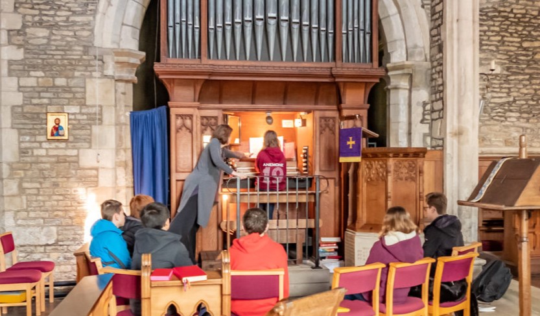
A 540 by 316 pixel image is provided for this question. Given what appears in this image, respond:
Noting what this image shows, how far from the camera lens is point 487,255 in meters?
6.71

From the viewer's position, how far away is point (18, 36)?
6.76 metres

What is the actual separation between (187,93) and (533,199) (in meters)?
4.63

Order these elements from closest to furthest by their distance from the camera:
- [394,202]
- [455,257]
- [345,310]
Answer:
[345,310] < [455,257] < [394,202]

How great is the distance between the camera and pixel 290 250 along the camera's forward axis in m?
6.93

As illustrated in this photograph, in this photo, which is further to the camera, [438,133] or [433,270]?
[438,133]

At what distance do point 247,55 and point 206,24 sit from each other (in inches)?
26.6

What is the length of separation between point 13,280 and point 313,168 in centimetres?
401

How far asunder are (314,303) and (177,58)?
17.2 feet

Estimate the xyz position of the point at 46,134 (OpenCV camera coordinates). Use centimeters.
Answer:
(-294, -31, 678)

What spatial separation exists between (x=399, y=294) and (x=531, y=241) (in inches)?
162

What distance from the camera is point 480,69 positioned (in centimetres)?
783

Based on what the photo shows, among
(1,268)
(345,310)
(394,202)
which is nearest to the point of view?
(345,310)

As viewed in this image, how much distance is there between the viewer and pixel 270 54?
7016mm

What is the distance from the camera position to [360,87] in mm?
7148

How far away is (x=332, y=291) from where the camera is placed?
2234 millimetres

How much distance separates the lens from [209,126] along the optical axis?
7.02 meters

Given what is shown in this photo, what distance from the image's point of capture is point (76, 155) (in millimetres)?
6875

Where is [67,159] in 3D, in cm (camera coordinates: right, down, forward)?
(-269, 3, 684)

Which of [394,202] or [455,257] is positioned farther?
[394,202]

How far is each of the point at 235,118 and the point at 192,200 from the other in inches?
71.1

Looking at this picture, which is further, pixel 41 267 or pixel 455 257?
pixel 41 267

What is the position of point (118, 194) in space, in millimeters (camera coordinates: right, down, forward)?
(-2094, 501, 7117)
